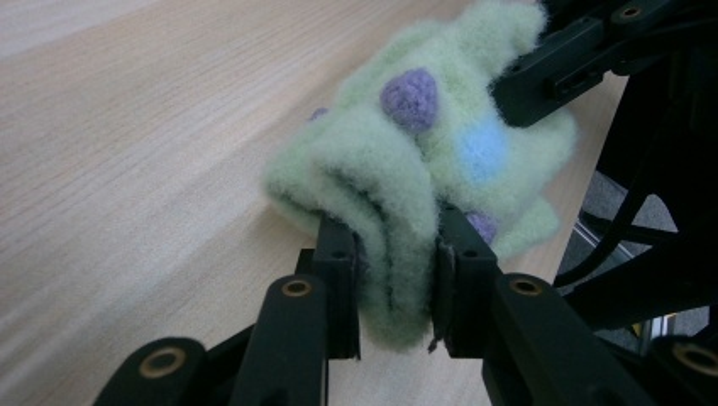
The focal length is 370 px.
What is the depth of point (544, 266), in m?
0.159
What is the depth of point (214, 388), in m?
0.061
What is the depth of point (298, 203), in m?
0.096
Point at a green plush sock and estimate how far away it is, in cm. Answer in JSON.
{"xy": [412, 146], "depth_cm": 8.7}
